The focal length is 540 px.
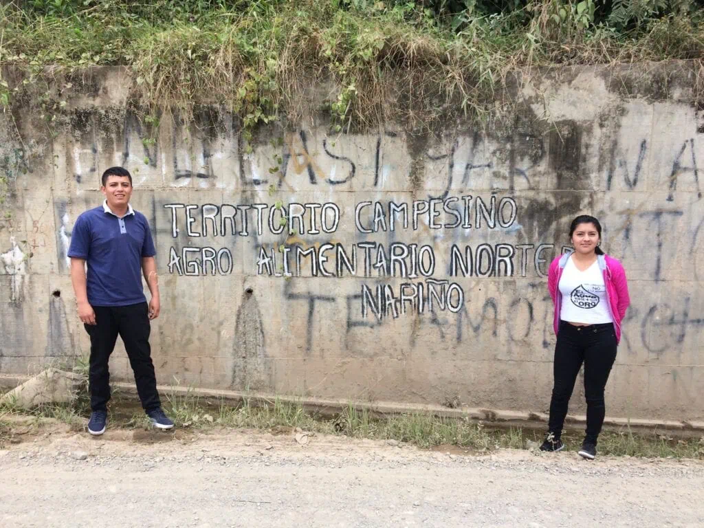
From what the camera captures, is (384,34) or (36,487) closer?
(36,487)

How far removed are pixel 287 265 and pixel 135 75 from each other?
1939 mm

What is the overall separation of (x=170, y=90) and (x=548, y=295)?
343 cm

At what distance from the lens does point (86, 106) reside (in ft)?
14.2

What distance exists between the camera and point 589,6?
437cm

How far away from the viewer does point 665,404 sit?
14.3ft

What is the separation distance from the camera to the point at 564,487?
3297 mm

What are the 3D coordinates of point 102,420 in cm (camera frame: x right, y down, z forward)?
(-179, 113, 386)

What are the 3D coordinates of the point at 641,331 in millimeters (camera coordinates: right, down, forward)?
(2302, 534, 4266)

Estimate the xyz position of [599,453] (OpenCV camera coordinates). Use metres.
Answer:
(1.82, 1.39, 3.92)

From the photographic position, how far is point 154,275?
391cm

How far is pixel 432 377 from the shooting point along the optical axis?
446 centimetres

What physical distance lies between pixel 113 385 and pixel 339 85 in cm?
313

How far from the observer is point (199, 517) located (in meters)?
2.90

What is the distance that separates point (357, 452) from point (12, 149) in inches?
145

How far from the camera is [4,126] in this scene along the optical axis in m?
4.40

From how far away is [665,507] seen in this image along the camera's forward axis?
312cm

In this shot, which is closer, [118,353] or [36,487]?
[36,487]

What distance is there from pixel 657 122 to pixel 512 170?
1.12 metres

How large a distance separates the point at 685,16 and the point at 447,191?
243 cm

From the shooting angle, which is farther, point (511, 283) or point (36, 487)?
point (511, 283)
